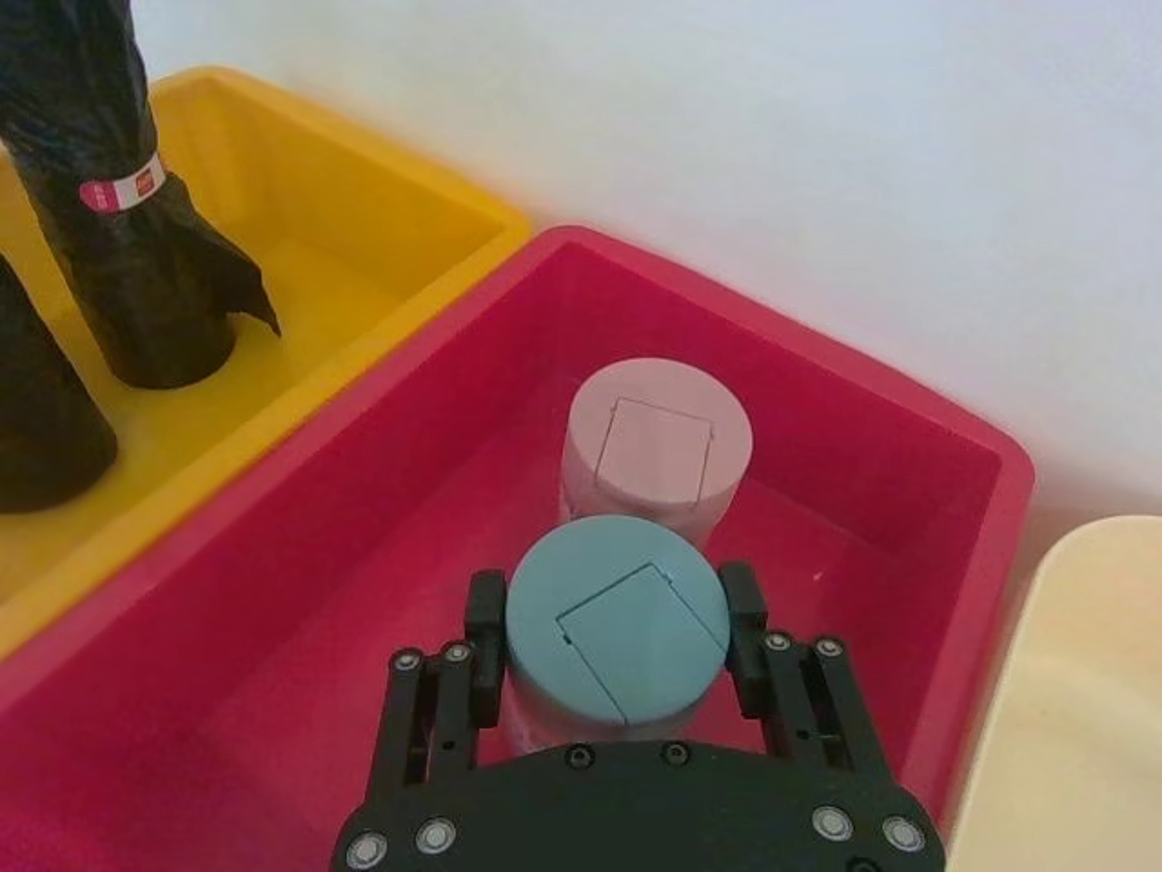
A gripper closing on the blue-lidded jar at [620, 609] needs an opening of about 5 cm.
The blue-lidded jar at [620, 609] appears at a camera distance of 16 cm.
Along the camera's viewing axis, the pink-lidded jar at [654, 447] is 18 cm out.
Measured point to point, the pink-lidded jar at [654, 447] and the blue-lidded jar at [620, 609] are 4 cm apart.
